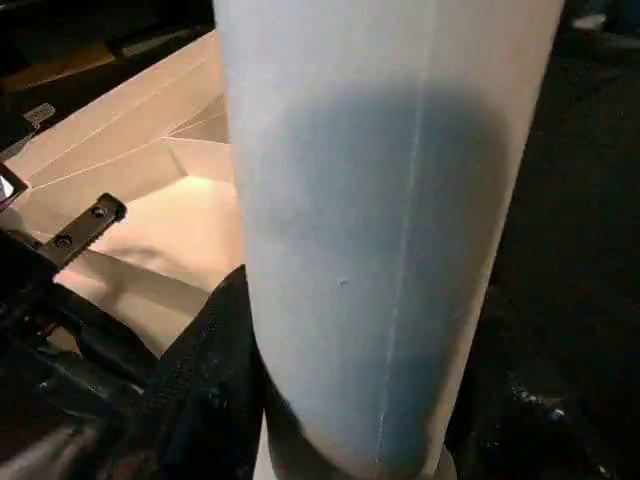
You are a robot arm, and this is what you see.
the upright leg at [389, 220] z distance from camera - 2.0 in.
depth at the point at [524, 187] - 11.2 in.
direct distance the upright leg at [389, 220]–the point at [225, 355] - 1.4 in.
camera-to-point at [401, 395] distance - 2.6 in.
